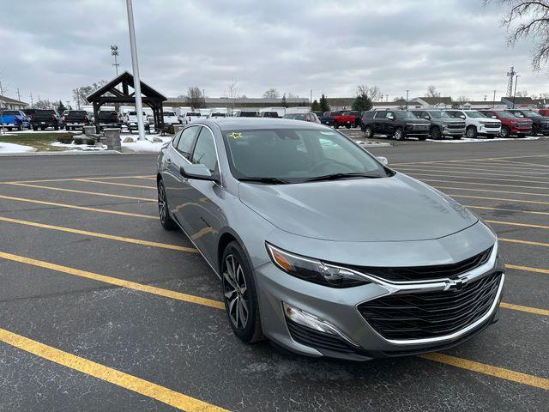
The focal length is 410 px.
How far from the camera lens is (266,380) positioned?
2.62 metres

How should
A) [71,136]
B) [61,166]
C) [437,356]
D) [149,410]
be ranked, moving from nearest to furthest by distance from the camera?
1. [149,410]
2. [437,356]
3. [61,166]
4. [71,136]

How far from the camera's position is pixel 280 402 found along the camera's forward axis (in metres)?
2.44

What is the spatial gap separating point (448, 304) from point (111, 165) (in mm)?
12955

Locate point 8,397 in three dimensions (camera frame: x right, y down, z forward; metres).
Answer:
(-1.61, 1.16, 2.46)

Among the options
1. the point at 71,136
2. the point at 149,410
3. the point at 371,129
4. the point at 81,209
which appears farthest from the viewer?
the point at 371,129

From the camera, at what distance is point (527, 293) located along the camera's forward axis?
384cm

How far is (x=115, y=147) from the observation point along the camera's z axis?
18.6 meters

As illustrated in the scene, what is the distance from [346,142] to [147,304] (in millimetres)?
2627

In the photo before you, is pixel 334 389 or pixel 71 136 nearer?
pixel 334 389

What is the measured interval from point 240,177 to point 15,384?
209 centimetres

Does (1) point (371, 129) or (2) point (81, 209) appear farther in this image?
(1) point (371, 129)

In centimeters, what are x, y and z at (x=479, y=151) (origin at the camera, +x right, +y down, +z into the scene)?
(938, -250, 1864)

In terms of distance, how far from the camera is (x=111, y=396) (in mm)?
2480

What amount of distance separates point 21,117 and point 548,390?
138 feet

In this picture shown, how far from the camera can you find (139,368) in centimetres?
276

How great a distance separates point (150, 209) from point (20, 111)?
3887 centimetres

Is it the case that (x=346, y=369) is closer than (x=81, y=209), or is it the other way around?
(x=346, y=369)

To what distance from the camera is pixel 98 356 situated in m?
2.89

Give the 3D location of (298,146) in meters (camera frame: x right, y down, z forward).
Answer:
(0.23, -0.59, 4.04)

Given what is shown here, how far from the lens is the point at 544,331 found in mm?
3195

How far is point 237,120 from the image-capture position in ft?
15.1

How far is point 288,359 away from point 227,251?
881 mm
